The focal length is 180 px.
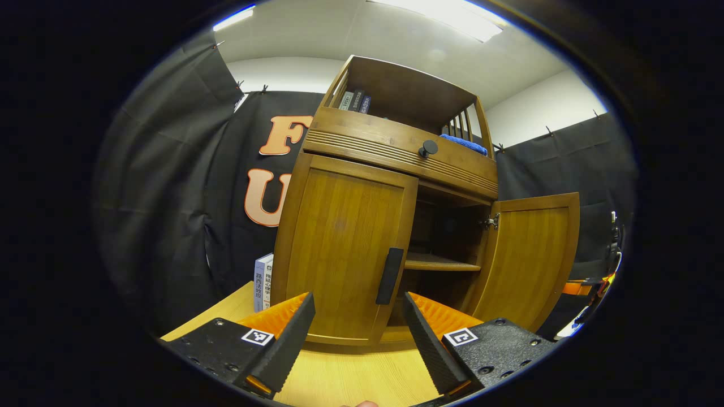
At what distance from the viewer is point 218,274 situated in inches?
26.46

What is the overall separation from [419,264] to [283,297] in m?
0.305

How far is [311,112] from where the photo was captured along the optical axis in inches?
34.86

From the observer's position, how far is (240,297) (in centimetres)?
51.2

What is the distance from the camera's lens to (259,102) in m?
0.853

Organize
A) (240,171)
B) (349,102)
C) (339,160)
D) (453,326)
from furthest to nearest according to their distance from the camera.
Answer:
1. (240,171)
2. (349,102)
3. (339,160)
4. (453,326)

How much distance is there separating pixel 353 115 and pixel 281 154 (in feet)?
1.978

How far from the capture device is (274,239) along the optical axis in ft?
2.626

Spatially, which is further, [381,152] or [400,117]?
[400,117]

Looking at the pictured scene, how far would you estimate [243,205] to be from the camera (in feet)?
2.559

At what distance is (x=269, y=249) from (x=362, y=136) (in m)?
0.753

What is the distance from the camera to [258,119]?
0.832 m

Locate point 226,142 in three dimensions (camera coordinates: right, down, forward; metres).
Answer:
(-0.725, -0.391, 0.725)

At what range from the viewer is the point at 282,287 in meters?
0.304

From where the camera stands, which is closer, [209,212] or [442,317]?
[442,317]

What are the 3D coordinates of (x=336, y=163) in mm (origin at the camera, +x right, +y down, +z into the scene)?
(-46, -95, 344)

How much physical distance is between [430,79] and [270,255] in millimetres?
1050

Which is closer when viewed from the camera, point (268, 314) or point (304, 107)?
point (268, 314)

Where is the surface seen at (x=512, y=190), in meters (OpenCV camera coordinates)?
(1.040, -0.121, 0.915)

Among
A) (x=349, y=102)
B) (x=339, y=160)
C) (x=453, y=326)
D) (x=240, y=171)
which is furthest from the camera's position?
(x=240, y=171)

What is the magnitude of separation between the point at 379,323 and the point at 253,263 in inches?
29.21

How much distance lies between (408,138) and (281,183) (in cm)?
66.7

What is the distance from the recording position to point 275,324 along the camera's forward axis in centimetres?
7.7
